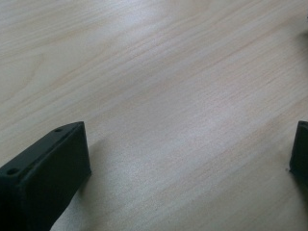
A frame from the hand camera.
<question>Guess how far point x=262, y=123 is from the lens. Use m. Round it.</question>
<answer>0.11</answer>
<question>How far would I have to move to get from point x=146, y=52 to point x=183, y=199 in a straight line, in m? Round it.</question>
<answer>0.09</answer>
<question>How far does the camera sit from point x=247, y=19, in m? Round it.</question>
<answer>0.14</answer>
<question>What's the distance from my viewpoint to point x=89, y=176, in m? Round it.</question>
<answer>0.10</answer>
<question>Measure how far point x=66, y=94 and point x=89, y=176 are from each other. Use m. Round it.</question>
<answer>0.05</answer>
